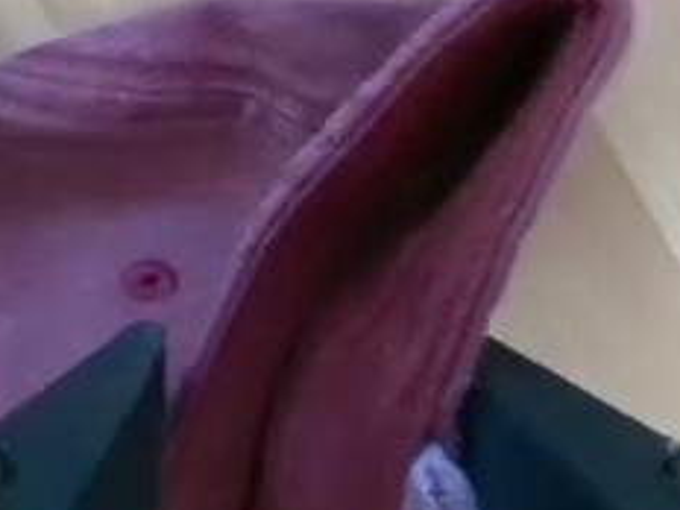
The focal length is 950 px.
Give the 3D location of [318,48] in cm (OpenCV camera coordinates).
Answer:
(-0.3, -3.0, 13.5)

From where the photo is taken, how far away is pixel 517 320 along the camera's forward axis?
16.4cm

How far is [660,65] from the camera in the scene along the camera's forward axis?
0.430ft

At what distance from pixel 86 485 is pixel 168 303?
75 mm

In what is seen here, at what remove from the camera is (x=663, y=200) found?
0.464 ft

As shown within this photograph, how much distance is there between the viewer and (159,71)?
140mm

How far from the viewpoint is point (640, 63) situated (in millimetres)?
132

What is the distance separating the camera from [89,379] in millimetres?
85

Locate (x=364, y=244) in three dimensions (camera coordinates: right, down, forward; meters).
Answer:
(0.002, -0.001, 0.113)

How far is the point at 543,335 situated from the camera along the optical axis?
163mm

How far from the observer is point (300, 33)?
0.14 metres

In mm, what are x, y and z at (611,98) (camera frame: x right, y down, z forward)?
(37, -22, 136)

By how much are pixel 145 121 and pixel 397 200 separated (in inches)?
1.90

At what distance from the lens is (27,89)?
0.14 meters
